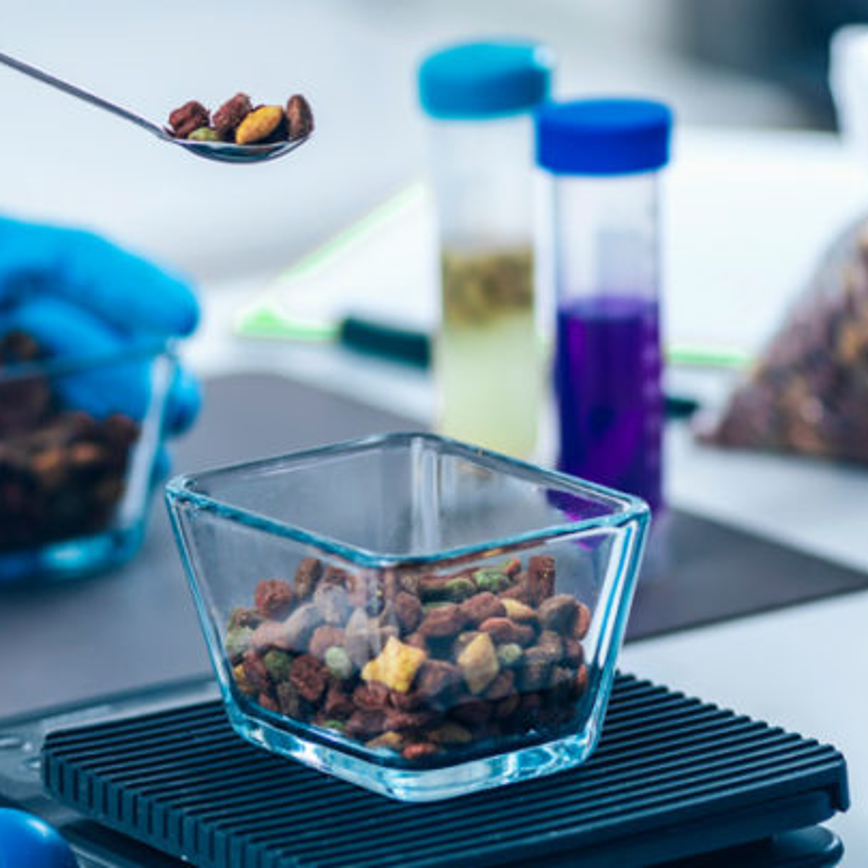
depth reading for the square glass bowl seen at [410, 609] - 70.7 centimeters.
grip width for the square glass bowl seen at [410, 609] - 8.5 centimeters.
